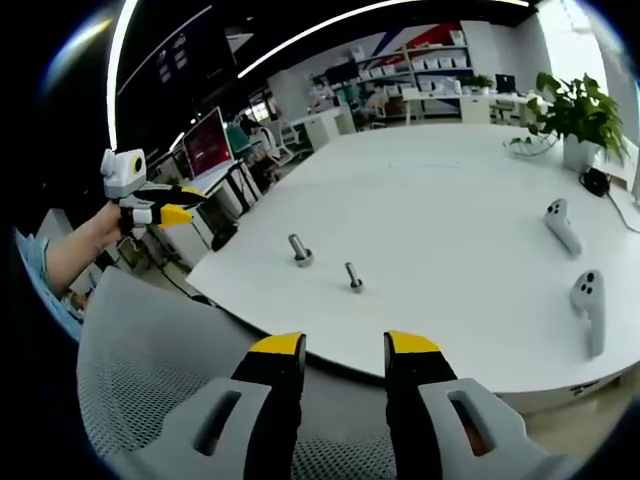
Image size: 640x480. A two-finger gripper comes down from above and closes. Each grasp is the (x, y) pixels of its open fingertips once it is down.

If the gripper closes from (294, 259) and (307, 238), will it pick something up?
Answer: Yes

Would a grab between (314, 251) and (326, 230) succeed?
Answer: No

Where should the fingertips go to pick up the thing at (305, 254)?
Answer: [[287, 256], [310, 240]]

